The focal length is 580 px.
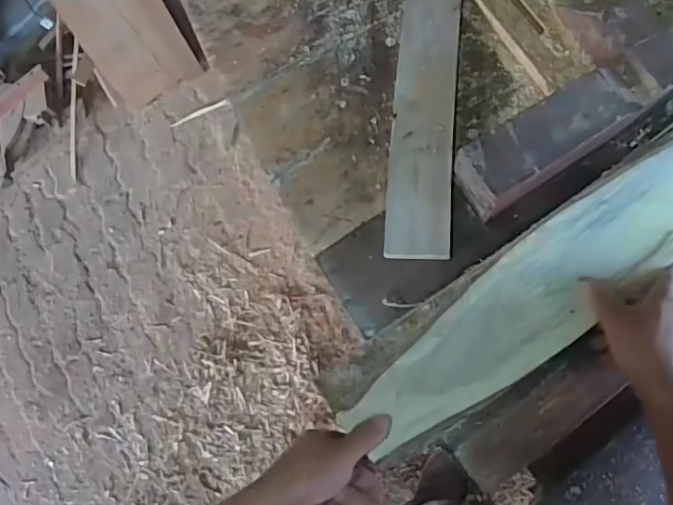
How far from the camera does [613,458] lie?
0.539m

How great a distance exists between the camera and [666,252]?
0.530 m

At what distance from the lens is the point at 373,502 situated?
54.7 centimetres

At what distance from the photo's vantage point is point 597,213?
541 mm

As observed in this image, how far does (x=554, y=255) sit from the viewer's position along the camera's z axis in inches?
21.17

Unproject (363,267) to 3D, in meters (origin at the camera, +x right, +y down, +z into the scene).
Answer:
(0.028, 0.016, 0.593)

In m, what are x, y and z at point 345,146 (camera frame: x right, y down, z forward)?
(0.008, -0.114, 0.629)

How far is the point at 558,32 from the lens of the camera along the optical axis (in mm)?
604

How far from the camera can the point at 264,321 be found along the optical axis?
4.814 ft

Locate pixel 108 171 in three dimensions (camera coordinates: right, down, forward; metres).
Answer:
(-0.726, -0.227, 1.668)

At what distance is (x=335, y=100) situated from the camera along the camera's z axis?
64.4 cm

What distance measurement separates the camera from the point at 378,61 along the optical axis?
25.51 inches
